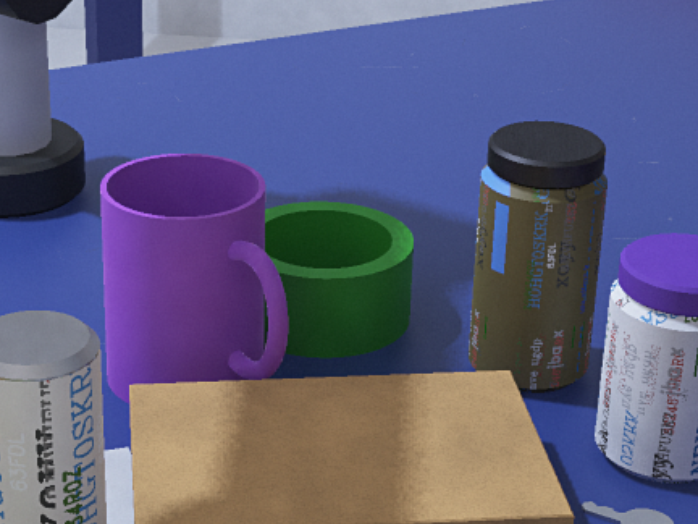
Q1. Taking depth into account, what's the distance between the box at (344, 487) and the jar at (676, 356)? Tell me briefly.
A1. They're about 16.8 cm apart.

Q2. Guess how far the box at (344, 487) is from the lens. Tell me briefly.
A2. 76.3 cm, roughly.

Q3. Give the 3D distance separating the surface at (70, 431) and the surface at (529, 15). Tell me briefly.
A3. ~90.1 cm

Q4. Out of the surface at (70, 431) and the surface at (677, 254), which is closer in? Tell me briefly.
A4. I'd say the surface at (70, 431).

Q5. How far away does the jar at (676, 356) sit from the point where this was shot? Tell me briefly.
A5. Approximately 80.8 cm.

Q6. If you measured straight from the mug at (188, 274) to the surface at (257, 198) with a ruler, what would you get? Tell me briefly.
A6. I'd say 5.2 cm.

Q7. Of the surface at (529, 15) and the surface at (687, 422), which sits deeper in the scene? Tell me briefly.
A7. The surface at (529, 15) is the farther one.

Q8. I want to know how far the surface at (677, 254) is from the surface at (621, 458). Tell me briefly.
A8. About 10.2 cm, straight-line.

